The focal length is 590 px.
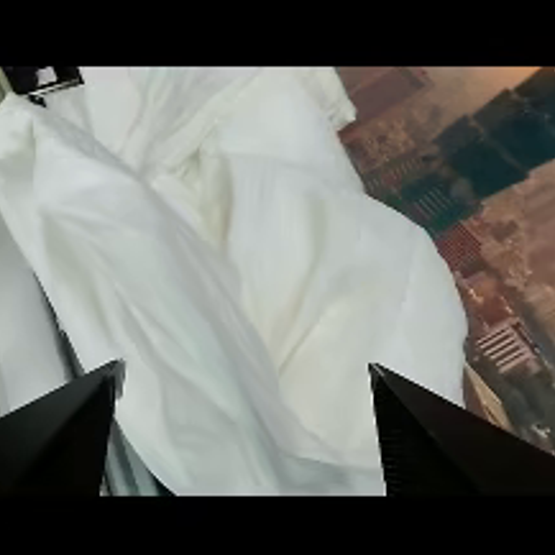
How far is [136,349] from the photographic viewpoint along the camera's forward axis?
353mm

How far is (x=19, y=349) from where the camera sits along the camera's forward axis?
578 mm

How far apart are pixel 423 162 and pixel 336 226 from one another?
12.3cm

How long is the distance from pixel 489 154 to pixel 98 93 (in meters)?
0.410

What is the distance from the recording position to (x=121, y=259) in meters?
0.368

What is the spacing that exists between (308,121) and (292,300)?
194mm

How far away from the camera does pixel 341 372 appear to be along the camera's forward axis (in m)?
0.466

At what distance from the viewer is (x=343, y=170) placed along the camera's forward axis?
54.2 cm

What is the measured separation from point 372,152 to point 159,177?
0.196 metres

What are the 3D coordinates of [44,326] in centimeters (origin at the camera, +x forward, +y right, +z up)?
(58.6, -23.8, -4.9)

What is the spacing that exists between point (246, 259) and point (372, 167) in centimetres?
16.2

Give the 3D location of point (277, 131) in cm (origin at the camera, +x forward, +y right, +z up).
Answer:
(55.8, 0.0, 13.6)

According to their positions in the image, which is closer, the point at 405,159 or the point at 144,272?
the point at 144,272

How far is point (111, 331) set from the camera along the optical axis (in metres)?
0.353

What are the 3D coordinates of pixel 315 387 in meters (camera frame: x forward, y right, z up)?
(0.468, 0.031, -0.088)

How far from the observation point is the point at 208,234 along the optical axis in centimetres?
50.8

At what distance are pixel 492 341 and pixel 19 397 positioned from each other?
42.8 cm

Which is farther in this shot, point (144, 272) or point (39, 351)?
point (39, 351)

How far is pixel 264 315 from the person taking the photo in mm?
469

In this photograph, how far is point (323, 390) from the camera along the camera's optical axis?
46.7 centimetres

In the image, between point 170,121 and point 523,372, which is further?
point 170,121
